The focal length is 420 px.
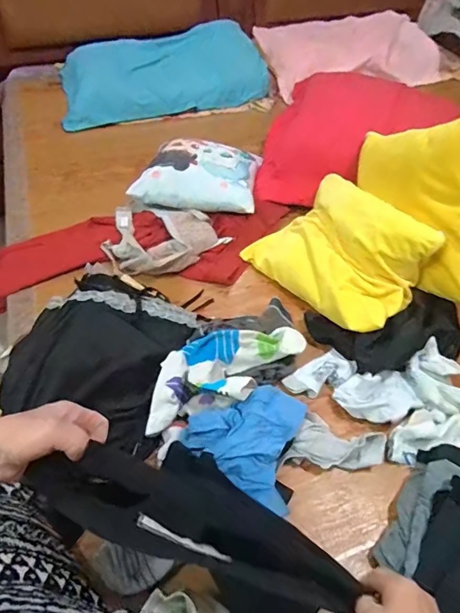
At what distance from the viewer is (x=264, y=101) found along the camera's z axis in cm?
139.9

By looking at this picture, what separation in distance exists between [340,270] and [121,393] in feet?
1.539

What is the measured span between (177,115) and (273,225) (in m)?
0.634

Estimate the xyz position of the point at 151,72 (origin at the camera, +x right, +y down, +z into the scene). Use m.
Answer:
(-0.253, -0.751, 1.331)

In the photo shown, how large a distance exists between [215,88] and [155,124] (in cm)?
23.6

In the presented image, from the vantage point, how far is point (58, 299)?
794 mm

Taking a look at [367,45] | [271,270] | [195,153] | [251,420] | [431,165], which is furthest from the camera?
[367,45]

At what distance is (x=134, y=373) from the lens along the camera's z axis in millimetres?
674

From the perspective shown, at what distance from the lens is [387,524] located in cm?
62.0

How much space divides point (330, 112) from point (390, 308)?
0.657 m

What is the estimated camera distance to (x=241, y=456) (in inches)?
24.08

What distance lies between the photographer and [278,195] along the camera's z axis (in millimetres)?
1053

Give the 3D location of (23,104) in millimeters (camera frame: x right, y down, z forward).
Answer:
(-654, -641, 1318)

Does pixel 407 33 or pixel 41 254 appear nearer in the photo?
pixel 41 254

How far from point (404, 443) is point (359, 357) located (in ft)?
0.530

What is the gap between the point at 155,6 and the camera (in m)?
1.542

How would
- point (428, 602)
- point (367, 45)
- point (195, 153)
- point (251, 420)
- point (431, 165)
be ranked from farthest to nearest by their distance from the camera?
point (367, 45) → point (195, 153) → point (431, 165) → point (251, 420) → point (428, 602)

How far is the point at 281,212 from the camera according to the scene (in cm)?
102.4

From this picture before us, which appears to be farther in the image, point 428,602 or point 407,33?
point 407,33

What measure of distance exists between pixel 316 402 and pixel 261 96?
1.092 meters

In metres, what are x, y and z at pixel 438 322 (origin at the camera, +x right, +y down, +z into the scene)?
(0.391, 0.030, 0.777)

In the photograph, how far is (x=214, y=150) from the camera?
103.8cm

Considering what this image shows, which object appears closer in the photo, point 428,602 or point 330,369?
point 428,602
